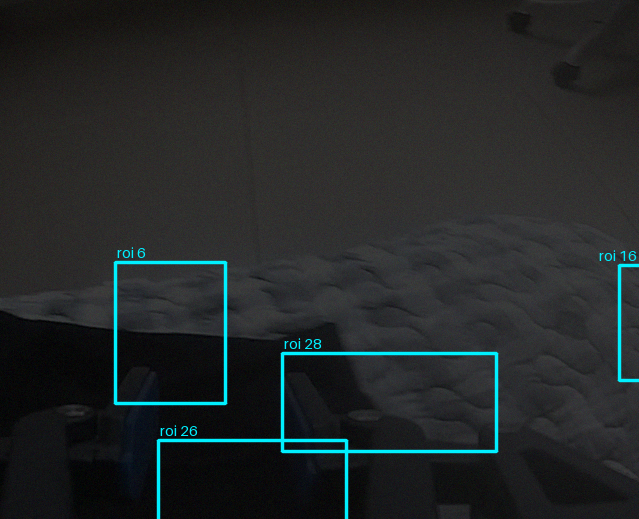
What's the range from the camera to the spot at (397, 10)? 1.66 metres.
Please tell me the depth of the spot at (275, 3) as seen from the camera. 1.72 metres.
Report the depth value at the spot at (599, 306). 0.25 metres.
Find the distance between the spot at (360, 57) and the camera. 1.42 metres.
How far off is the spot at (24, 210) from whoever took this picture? 1.02 metres.
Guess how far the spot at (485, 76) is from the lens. 1.35 metres.
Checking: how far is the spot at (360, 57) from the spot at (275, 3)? 0.45 metres.
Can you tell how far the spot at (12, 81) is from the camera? 1.44 metres.
